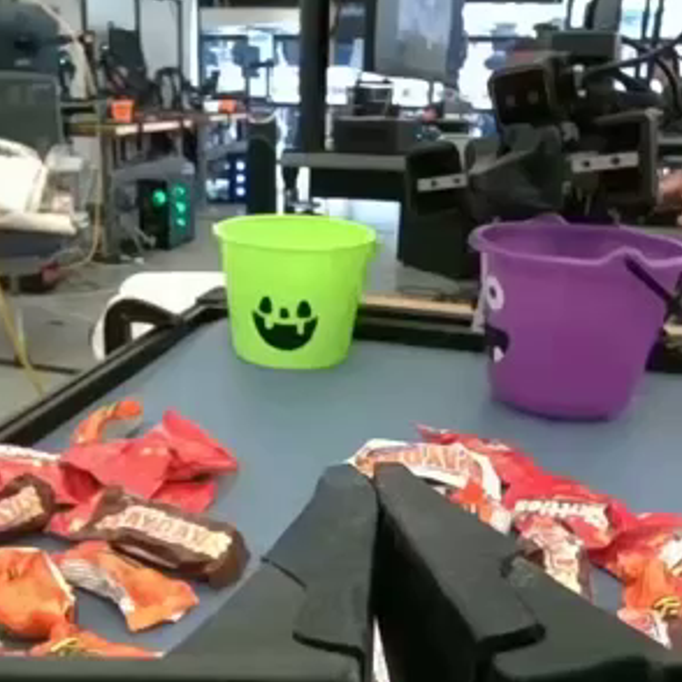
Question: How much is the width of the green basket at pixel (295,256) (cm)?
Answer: 11.8 cm

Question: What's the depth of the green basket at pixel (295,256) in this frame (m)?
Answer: 0.619 m

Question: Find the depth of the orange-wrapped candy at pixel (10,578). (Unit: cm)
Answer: 34.5 cm

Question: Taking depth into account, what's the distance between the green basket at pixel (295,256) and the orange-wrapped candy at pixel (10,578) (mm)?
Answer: 360 mm

